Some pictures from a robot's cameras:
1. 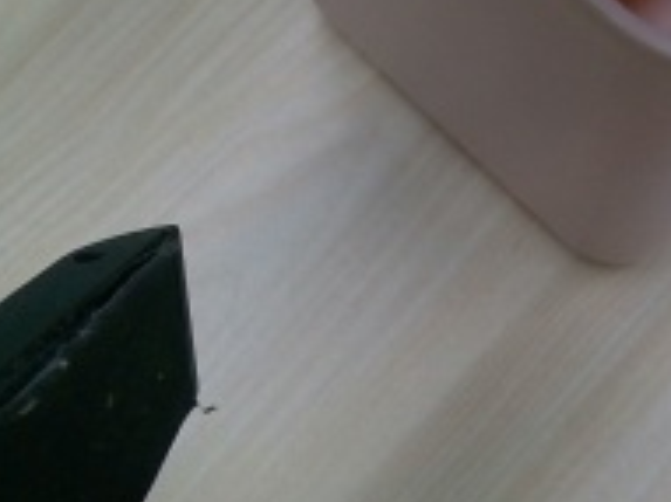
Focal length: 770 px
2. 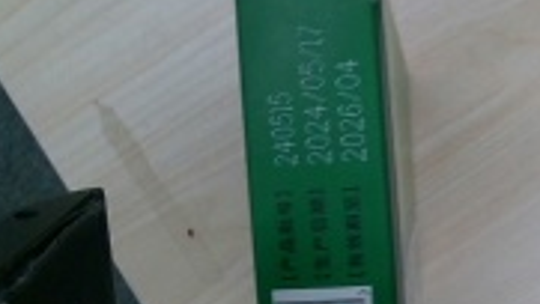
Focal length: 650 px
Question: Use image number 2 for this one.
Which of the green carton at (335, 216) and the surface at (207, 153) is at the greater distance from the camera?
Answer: It's the surface at (207, 153).

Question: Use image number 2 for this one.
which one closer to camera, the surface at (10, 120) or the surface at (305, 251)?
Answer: Going with the surface at (305, 251).

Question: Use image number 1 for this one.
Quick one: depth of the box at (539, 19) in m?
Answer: Roughly 0.124 meters from the viewpoint.

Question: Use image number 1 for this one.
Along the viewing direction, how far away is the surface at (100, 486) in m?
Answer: Looks like 0.078 meters.

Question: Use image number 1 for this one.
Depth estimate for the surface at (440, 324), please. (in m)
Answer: 0.223 meters or so.

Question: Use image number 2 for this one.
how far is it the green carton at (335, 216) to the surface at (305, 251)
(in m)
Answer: Straight line: 0.009 meters.

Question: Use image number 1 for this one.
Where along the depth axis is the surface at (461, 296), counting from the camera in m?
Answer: The depth is 0.224 meters.

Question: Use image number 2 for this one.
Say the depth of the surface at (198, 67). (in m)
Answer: That's 0.278 meters.

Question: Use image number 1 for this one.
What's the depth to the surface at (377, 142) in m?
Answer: That's 0.243 meters.

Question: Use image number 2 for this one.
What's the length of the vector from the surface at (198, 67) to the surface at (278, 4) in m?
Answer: About 0.157 meters, straight-line.

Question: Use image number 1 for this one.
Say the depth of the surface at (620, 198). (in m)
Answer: Approximately 0.160 meters.

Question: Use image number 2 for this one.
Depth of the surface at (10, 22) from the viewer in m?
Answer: Estimated at 0.297 meters.

